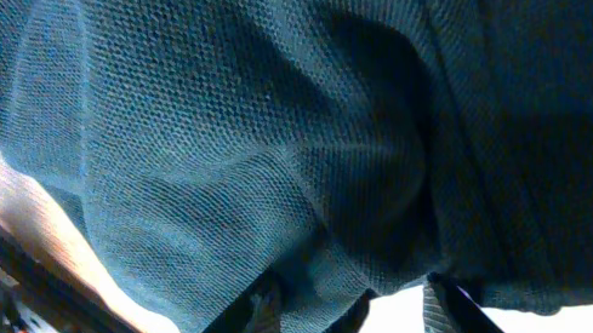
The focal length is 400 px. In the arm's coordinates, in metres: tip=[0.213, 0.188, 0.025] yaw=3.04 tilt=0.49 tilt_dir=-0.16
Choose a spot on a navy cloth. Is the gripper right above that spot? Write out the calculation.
Navy cloth: at (353, 115)
Where the gripper would land: (354, 293)
Offset right in the picture ≈ -0.001 m
Offset up in the picture ≈ 0.046 m
Picture right, in the arm's axes = (cos(yaw), sin(yaw)) = (cos(3.04), sin(3.04)) = (-0.995, 0.101)
Picture up, in the arm's axes = (-sin(yaw), cos(yaw)) = (-0.101, -0.995)
Move = offset right × picture right + offset up × picture up = -0.001 × (-0.995, 0.101) + 0.046 × (-0.101, -0.995) = (-0.004, -0.046) m
Target = tip + move = (0.213, 0.188) + (-0.004, -0.046) = (0.209, 0.142) m
Distance to move = √((-0.004)² + (-0.046)²) = 0.046 m
Lined up (within 0.02 m)? 0.046 ≥ 0.02, so no
